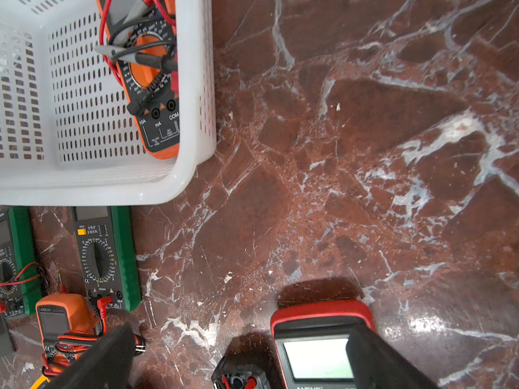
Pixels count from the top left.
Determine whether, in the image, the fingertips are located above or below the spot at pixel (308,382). above
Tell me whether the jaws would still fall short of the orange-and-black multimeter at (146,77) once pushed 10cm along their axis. yes
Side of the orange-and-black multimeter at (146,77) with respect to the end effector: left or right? left
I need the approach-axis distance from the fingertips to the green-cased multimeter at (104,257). 0.173m
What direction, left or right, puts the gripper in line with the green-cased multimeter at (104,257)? left
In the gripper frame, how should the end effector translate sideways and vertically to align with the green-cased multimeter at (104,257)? 0.175m left, 0.101m down
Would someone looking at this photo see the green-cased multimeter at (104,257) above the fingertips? yes
